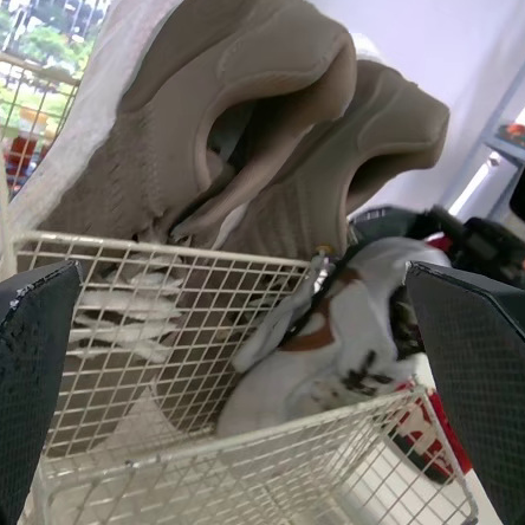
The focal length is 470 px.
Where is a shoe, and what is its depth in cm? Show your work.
Location: (343, 360)
Opposite edges: (306, 322), (384, 393)
Span in the image = √((384 − 306)² + (393 − 322)²) = 105 px
True span ≈ 5.2 cm
Distance = focal length × true span ÷ span in the image = 470 × 5.2 ÷ 105 = 23.3 cm
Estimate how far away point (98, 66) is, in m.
0.198
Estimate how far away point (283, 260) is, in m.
0.240
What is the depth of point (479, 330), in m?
0.076
